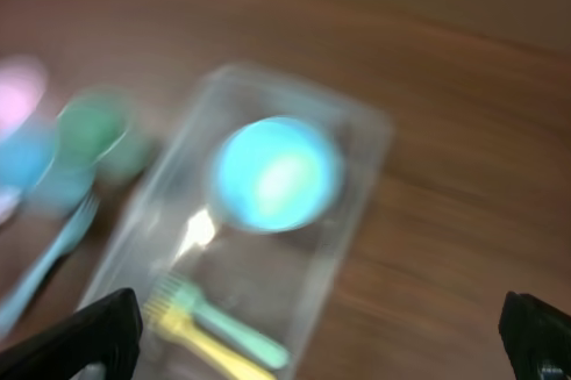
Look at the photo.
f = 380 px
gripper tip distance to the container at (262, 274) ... 33.6 centimetres
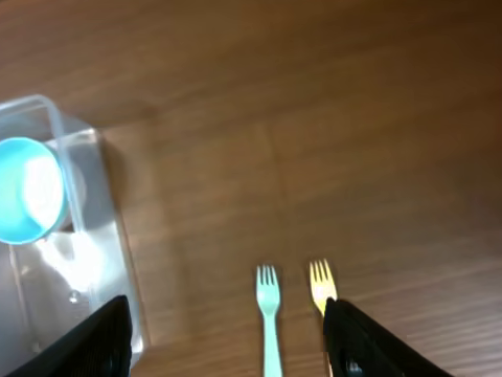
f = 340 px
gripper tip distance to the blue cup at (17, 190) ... 42.1 centimetres
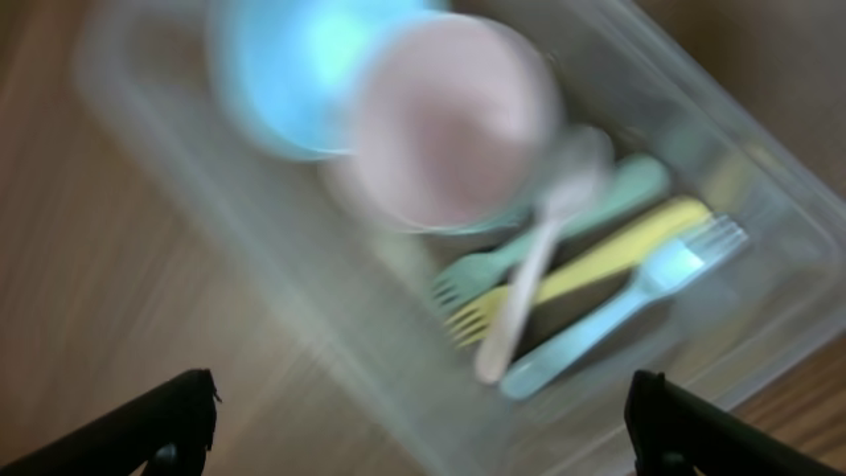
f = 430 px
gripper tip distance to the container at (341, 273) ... 20.6 centimetres
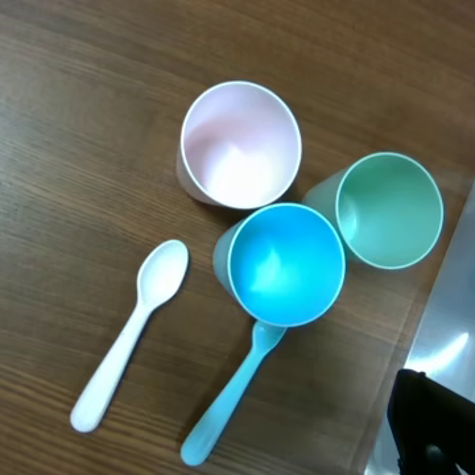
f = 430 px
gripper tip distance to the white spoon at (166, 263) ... 23.3 centimetres
